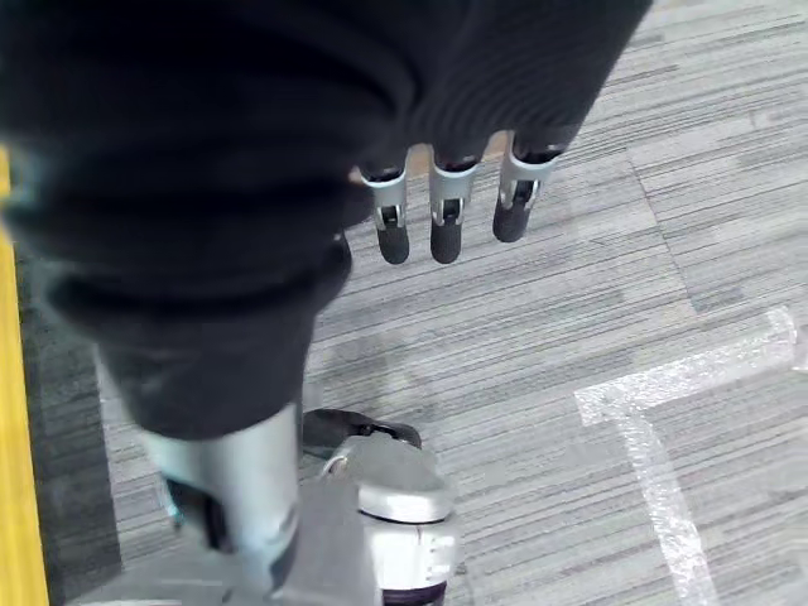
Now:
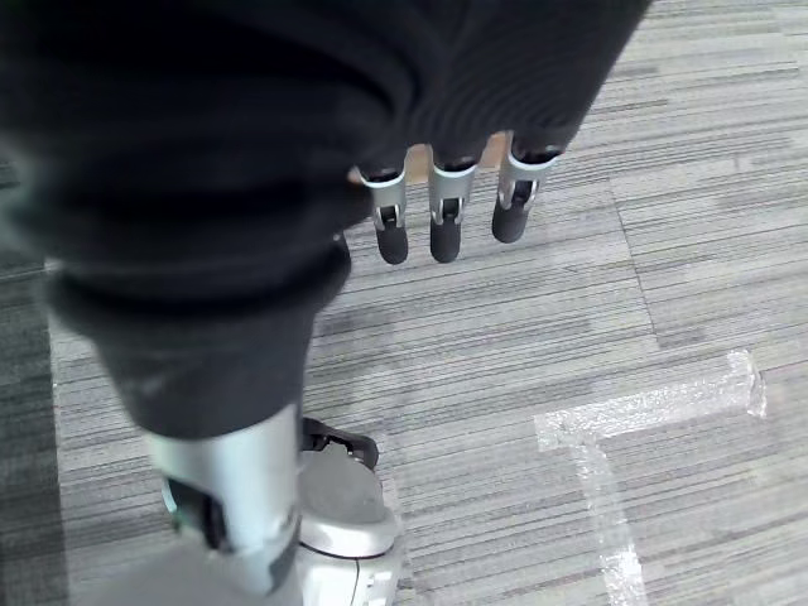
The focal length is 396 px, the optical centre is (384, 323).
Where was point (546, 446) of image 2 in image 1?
[589, 420]
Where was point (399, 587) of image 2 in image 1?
[456, 570]
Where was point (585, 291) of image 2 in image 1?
[614, 261]
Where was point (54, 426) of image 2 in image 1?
[104, 440]
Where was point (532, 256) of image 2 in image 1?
[556, 233]
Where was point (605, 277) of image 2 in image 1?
[633, 246]
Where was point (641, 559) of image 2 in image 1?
[699, 527]
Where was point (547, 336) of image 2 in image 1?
[580, 310]
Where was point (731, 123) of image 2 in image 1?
[743, 81]
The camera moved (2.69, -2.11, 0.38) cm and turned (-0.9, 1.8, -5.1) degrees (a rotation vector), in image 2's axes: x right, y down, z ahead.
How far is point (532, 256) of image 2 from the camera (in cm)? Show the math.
Same point in image 1: (556, 233)
Lens distortion: small
Without the rotation = (556, 233) rotated by (0.9, -1.8, 5.1) degrees = (549, 243)
Parallax in x = 549 - 532 = 17 px
Pixels from centre = 549 - 384 = 165 px
Depth = (focal length * move right - pixels from centre * move ahead) / parallax = (396 * 2.69 - 165 * 0.38) / 17 = (1065.24 - 62.7) / 17 = 1002.54 / 17 = 59.0 cm
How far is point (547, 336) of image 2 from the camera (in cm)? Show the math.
Same point in image 1: (580, 310)
Lens distortion: small
Without the rotation = (580, 310) rotated by (0.9, -1.8, 5.1) degrees = (565, 321)
Parallax in x = 565 - 547 = 18 px
Pixels from centre = 565 - 384 = 181 px
Depth = (focal length * move right - pixels from centre * move ahead) / parallax = (396 * 2.69 - 181 * 0.38) / 18 = (1065.24 - 68.78) / 18 = 996.46 / 18 = 55.4 cm
